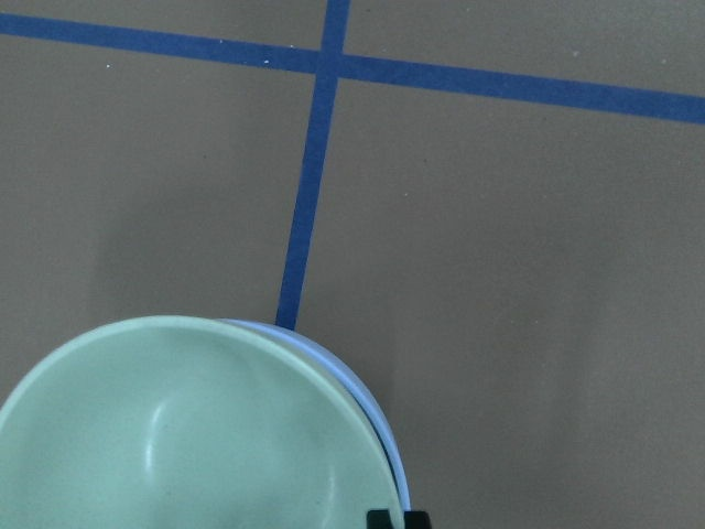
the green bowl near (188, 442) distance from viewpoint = 7.7 inches
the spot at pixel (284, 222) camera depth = 9.0 inches
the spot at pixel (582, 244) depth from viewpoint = 8.0 inches
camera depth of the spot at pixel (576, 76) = 7.9 inches
